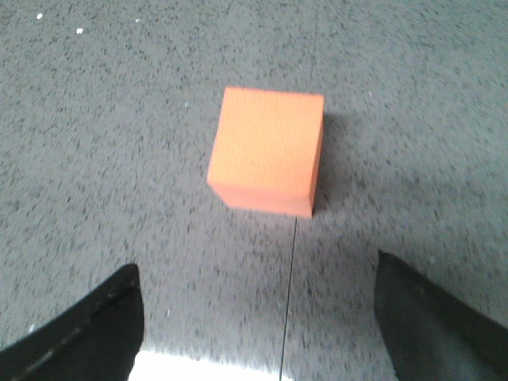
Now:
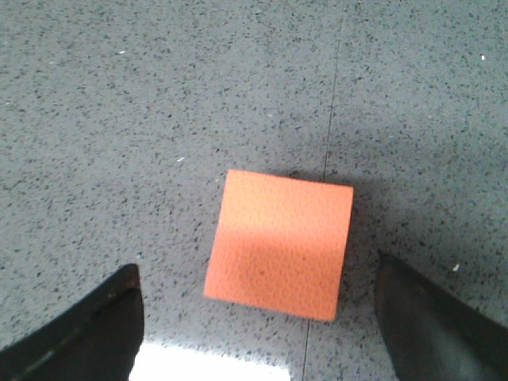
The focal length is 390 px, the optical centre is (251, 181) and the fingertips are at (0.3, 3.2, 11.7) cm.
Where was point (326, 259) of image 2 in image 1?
[303, 151]
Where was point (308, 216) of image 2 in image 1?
[288, 119]
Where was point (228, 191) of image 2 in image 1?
[226, 104]
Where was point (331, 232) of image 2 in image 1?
[306, 130]
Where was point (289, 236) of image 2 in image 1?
[274, 134]
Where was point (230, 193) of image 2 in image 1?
[227, 104]
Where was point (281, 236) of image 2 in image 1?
[267, 135]
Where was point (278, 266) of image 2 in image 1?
[265, 158]
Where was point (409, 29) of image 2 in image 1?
out of view
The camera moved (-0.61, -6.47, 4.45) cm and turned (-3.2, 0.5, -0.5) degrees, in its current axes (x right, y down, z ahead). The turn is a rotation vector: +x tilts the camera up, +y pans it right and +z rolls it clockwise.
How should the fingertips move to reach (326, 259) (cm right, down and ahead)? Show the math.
Same point in image 1: (303, 151)
Lens distortion: small
With the camera's turn undone = (303, 151) rotated by (3.2, -0.5, 0.5) degrees = (300, 129)
Disparity in y = 129 − 259 = -130 px
Pixels from centre = 129 − 181 = -52 px
Depth = (focal length × move down − pixels from centre × move ahead) ÷ disparity = (390 × (-6.47) − (-52) × 4.45) ÷ (-130) = (-2523.3 − (-231.4)) ÷ (-130) = -2291.9 ÷ (-130) = 17.6 cm
Right of the camera = (x − centre x) × depth ÷ focal length = (326 − 251) × 17.6 ÷ 390 = 3.4 cm
Down from the camera = (y − centre y) × depth ÷ focal length = (259 − 181) × 17.6 ÷ 390 = 3.5 cm
From the fingertips = (right, down, depth) − fingertips = (3.4, 3.5, 17.6) − (0.3, 3.2, 11.7) = (3.1, 0.3, 5.9) cm
Is that point where the fingertips would close? no
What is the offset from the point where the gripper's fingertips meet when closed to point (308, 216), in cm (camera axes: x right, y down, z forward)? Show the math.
Same point in image 1: (288, 119)
Lens distortion: small
With the camera's turn undone = (288, 119) rotated by (3.2, -0.5, 0.5) degrees = (286, 97)
Disparity in y = 97 − 216 = -119 px
Pixels from centre = 97 − 181 = -84 px
Depth = (focal length × move down − pixels from centre × move ahead) ÷ disparity = (390 × (-6.47) − (-84) × 4.45) ÷ (-119) = (-2523.3 − (-373.8)) ÷ (-119) = -2149.5 ÷ (-119) = 18.1 cm
Right of the camera = (x − centre x) × depth ÷ focal length = (308 − 251) × 18.1 ÷ 390 = 2.6 cm
Down from the camera = (y − centre y) × depth ÷ focal length = (216 − 181) × 18.1 ÷ 390 = 1.6 cm
From the fingertips = (right, down, depth) − fingertips = (2.6, 1.6, 18.1) − (0.3, 3.2, 11.7) = (2.3, -1.6, 6.4) cm
Is that point where the fingertips would close? no
